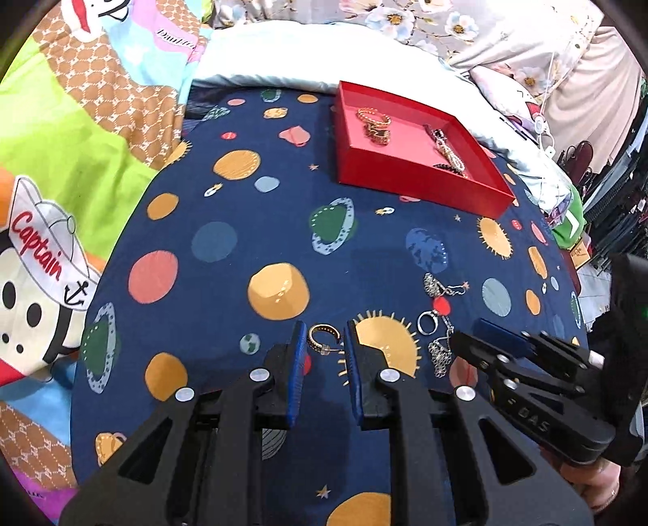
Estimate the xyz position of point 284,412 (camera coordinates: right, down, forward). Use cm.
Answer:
(-1.2, 4.7, 6.7)

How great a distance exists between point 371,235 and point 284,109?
26.6 centimetres

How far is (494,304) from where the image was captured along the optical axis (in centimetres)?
22.5

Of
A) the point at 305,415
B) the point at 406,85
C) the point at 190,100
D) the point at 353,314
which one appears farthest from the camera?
the point at 406,85

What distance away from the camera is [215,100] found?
1.299ft

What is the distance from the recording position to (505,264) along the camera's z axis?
260mm

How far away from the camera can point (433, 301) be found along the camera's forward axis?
0.694ft

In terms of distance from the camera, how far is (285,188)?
245mm

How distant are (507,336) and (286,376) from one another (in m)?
0.173

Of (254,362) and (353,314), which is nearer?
(254,362)

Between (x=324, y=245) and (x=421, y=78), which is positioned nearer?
(x=324, y=245)

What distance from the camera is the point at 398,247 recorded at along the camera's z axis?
0.234 metres

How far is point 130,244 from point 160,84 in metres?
0.308

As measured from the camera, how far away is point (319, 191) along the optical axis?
25.2 cm

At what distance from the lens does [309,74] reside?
366 mm

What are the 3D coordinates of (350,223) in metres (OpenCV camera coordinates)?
(0.025, -0.038, 0.237)

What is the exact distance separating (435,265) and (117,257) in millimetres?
307

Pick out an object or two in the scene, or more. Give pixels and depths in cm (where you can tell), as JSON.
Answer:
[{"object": "cloth", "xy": [227, 259], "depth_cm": 19.3}, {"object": "small gold hoop earring", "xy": [322, 337]}, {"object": "tray", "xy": [421, 182], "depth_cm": 25.4}, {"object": "pale blue pillow", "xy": [292, 73], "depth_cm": 35.5}]
